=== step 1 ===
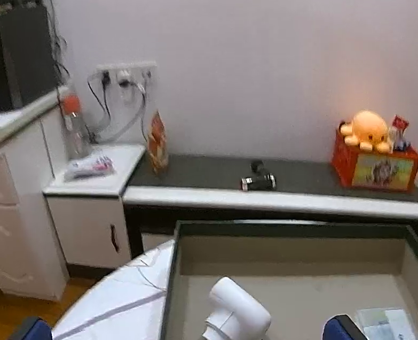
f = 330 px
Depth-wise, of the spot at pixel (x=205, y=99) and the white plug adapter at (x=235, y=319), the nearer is the white plug adapter at (x=235, y=319).
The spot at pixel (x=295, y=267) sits 0.35 meters from the camera.
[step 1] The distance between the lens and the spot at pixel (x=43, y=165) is 1.09 meters.
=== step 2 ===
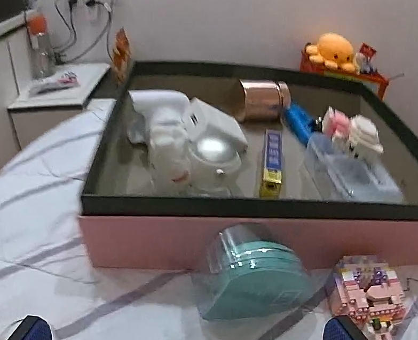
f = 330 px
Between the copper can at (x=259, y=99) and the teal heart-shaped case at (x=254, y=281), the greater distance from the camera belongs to the copper can.
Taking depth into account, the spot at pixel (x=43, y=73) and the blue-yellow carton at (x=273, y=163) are 1.23 meters apart.
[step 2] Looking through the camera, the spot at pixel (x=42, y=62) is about 1.16 meters away.
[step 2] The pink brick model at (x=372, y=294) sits 0.17 meters from the camera.
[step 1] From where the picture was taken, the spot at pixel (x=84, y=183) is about 1.11 meters away.
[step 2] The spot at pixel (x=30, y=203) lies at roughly 0.23 meters from the camera.
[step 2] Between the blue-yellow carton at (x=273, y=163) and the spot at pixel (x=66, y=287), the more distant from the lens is the blue-yellow carton at (x=273, y=163).
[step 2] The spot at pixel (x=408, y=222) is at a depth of 0.19 meters.
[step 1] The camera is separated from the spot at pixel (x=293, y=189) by 1.14 meters.
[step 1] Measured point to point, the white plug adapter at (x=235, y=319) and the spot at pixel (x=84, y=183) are 0.98 meters apart.
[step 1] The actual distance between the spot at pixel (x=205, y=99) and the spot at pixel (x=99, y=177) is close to 0.51 meters.
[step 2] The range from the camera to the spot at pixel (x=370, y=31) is 1.23 meters.
